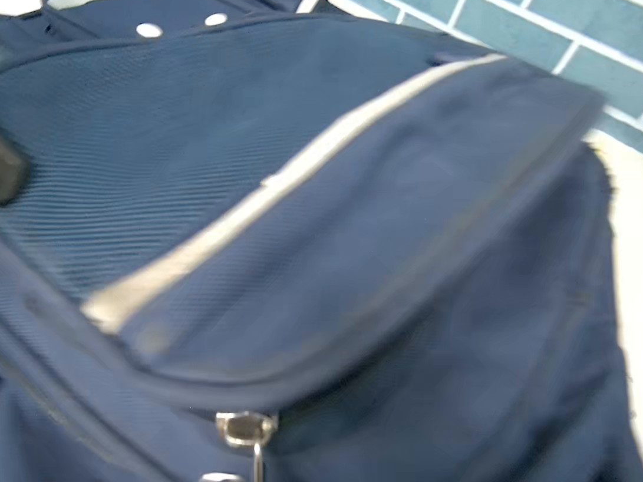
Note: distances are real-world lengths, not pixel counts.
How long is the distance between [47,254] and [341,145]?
0.283 feet

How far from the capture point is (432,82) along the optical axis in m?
0.147

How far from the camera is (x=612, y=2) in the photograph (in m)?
0.446

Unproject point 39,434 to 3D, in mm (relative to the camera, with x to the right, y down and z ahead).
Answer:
(-93, 60, 112)

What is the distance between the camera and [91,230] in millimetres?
98

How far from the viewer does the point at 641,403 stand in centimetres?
25.8

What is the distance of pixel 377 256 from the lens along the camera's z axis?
0.351 feet

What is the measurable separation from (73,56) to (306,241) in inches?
4.78

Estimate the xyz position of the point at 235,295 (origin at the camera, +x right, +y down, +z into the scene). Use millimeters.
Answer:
(-21, 13, 94)

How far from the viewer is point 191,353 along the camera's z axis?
0.085m

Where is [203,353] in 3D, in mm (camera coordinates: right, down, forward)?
(-27, 24, 85)

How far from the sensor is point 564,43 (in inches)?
18.89

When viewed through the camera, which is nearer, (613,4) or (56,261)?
(56,261)

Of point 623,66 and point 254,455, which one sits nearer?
point 254,455

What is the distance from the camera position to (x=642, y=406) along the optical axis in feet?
0.844

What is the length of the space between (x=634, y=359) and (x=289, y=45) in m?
0.274

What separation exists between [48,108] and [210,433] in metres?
0.115

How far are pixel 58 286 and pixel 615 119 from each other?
548 millimetres

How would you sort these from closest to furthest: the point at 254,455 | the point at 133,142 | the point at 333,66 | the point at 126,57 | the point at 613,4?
the point at 254,455 → the point at 133,142 → the point at 126,57 → the point at 333,66 → the point at 613,4

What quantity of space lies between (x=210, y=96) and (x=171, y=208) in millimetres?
58

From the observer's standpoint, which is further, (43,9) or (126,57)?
(43,9)

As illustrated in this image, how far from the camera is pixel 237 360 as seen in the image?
87 mm

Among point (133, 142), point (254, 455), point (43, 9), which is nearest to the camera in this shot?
point (254, 455)
